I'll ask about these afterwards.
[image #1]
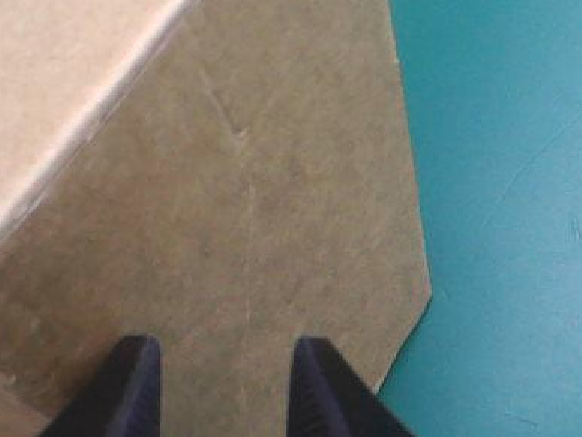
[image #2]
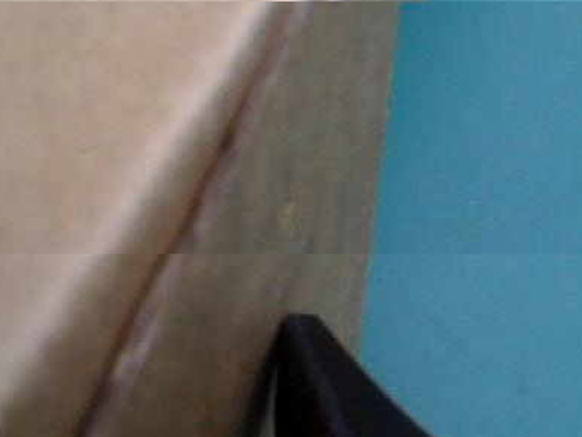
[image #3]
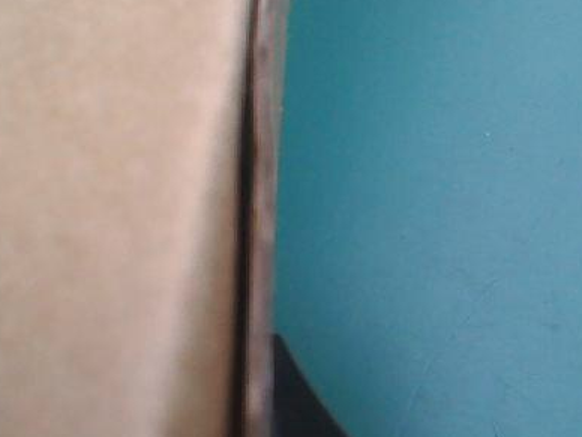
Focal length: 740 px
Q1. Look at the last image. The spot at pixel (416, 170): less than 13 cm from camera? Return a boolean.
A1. False

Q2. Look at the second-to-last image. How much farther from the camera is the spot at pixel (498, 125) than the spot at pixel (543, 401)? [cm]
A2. 4.8 cm

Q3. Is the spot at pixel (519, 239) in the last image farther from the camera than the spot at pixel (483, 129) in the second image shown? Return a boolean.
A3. False

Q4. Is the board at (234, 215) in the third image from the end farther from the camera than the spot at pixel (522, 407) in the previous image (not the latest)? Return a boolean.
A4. False

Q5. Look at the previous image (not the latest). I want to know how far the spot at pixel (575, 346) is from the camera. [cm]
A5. 25.0 cm

